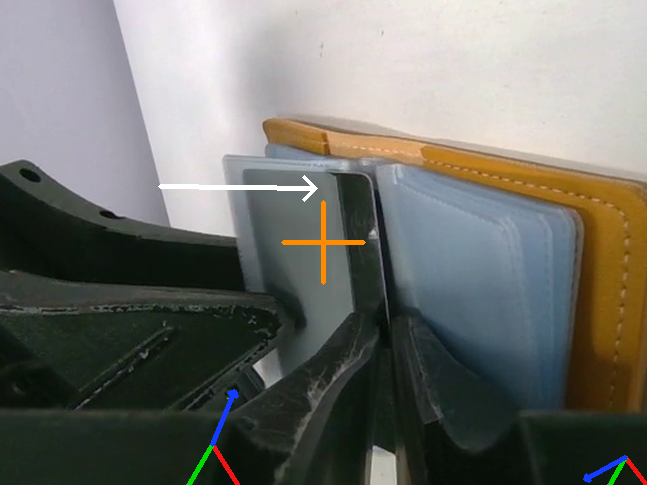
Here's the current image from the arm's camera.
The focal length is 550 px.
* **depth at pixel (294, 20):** 6.9 inches
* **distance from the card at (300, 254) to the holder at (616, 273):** 4.2 inches
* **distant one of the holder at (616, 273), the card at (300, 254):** The card
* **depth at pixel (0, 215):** 8.8 inches
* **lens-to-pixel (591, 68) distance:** 3.1 inches
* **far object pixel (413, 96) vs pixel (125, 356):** Pixel (125, 356)
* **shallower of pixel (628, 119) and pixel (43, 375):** Pixel (628, 119)
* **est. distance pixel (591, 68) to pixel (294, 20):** 4.6 inches
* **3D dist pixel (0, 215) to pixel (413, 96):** 6.9 inches
